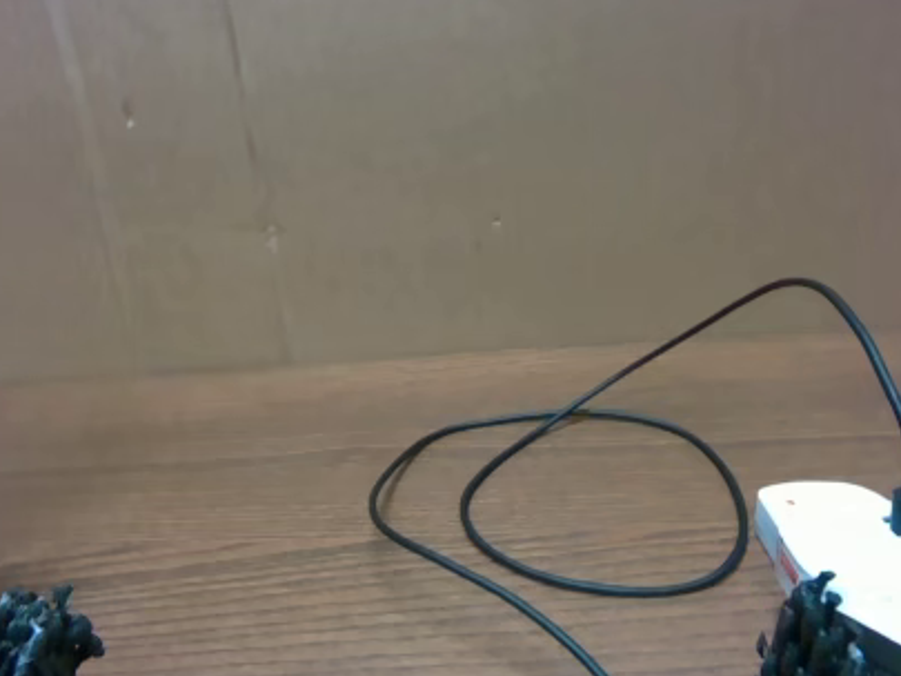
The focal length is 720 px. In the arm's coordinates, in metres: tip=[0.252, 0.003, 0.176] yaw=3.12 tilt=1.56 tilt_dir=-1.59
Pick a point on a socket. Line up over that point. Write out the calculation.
Socket: pixel (897, 570)
Going straight down, the gripper lands: below the picture
Error right in the picture ≈ 0.165 m
Error up in the picture ≈ 0.142 m
Picture right, in the arm's axes = (cos(yaw), sin(yaw)) = (cos(3.12), sin(3.12)) = (-1.000, 0.022)
Picture up, in the arm's axes = (-sin(yaw), cos(yaw)) = (-0.022, -1.000)
Move = error right * picture right + error up * picture up = 0.165 * (-1.000, 0.022) + 0.142 * (-0.022, -1.000) = (-0.168, -0.138) m
Target = tip + move = (0.252, 0.003) + (-0.168, -0.138) = (0.084, -0.135) m
Distance to move = sqrt((-0.168)^2 + (-0.138)^2) = 0.217 m
Lined up to begin with (within 0.02 m)? 0.217 >= 0.02, so no
